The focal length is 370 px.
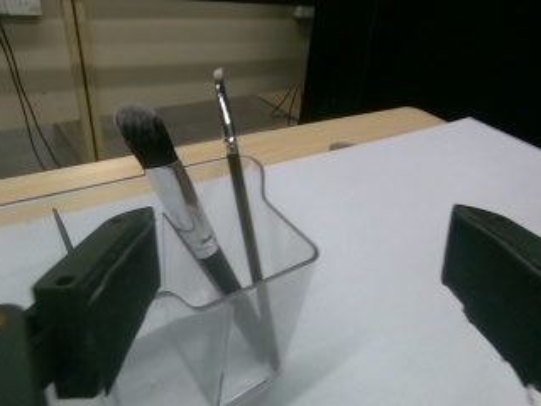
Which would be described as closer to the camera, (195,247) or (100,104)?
(195,247)

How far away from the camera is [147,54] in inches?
51.54

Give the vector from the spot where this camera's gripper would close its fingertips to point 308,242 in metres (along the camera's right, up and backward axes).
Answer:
(0.007, -0.009, -0.037)

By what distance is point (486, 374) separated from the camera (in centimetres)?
21.2

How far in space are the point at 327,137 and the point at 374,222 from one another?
0.667 feet

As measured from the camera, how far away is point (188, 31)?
1.36m

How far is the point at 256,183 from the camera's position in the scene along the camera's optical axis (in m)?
0.17

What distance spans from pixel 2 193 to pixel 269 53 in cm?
152.0

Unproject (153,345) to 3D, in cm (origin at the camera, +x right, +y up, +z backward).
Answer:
(-3.6, -4.4, -11.1)

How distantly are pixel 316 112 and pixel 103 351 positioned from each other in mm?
1434

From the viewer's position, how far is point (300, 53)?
1.77 m

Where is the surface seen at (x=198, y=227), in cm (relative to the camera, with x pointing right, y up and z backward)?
(-3.0, -1.0, -15.3)

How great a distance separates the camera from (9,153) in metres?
1.47

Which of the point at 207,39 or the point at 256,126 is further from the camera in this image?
the point at 256,126

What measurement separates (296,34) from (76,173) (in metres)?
1.56

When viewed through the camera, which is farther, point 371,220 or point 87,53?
point 87,53

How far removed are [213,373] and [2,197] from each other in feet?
0.88

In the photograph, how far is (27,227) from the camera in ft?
0.41

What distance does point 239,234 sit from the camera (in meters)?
0.18

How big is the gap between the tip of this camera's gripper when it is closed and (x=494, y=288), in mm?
54

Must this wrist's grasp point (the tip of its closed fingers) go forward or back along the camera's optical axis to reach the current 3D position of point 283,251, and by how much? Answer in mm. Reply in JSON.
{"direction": "forward", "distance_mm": 47}

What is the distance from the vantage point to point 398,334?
226 mm

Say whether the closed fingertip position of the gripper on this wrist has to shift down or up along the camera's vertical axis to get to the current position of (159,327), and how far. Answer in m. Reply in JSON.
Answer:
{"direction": "down", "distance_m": 0.029}

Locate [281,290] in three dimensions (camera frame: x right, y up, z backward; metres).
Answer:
(0.004, -0.034, -0.142)

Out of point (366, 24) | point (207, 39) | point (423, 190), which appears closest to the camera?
point (423, 190)

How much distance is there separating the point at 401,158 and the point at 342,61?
102.1cm

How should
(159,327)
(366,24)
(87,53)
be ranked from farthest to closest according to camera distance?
1. (366,24)
2. (87,53)
3. (159,327)
